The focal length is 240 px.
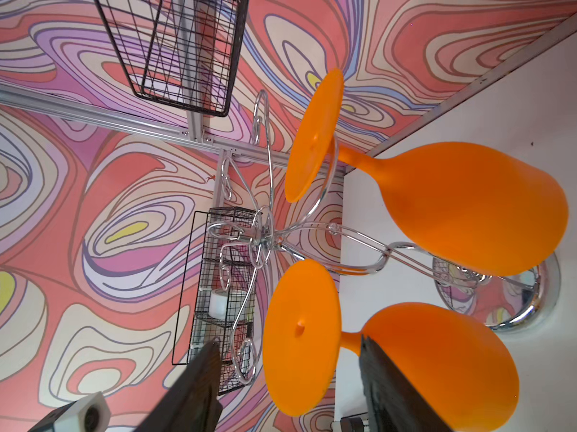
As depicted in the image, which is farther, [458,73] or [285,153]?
[285,153]

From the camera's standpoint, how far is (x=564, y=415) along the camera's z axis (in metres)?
0.252

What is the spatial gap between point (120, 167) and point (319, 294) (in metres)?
0.696

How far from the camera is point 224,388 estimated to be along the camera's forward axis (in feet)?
1.701

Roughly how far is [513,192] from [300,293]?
0.146m

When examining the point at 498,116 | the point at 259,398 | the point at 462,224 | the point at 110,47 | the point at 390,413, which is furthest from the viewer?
the point at 259,398

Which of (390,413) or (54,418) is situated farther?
(54,418)

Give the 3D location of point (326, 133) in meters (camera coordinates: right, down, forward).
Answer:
(0.019, -0.038, 0.121)

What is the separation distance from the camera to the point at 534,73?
0.324m

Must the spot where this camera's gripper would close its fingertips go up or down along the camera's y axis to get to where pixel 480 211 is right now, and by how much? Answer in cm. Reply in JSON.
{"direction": "up", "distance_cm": 5.3}

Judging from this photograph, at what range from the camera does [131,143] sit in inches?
25.48

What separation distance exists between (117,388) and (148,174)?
49.0 cm

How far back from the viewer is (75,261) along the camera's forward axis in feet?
1.868

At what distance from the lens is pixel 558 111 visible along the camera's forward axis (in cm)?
29.4

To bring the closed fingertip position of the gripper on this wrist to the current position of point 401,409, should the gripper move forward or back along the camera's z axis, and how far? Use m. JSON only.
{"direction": "back", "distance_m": 0.033}

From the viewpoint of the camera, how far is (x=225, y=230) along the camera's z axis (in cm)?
66.6

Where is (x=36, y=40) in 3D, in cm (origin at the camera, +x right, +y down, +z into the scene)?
(-46.3, -30.5, 43.9)

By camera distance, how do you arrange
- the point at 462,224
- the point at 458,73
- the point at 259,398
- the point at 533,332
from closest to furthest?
the point at 462,224, the point at 533,332, the point at 458,73, the point at 259,398

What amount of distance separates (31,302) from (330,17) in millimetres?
800

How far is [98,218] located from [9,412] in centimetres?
40.9

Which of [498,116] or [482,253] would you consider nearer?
[482,253]

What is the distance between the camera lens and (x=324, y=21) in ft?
1.183

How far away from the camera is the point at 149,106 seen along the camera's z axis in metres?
0.594

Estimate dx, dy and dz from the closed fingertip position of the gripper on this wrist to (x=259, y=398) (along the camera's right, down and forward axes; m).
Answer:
(-0.077, 0.417, 0.565)

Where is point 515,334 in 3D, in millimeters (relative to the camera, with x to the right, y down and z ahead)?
(278, 135, 300)

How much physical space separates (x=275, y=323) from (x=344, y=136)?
22.13 inches

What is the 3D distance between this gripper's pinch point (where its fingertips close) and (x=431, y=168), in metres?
0.136
